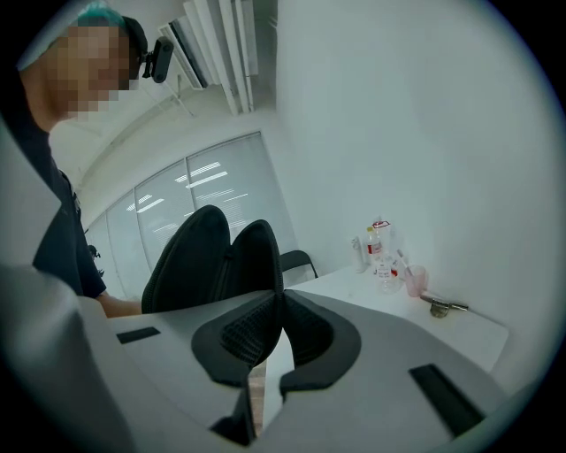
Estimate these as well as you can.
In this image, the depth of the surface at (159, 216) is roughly 60.5 inches.
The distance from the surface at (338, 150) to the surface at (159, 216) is 89.0 inches.
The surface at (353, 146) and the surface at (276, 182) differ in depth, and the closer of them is the surface at (353, 146).
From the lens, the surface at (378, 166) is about 16.9 inches away.
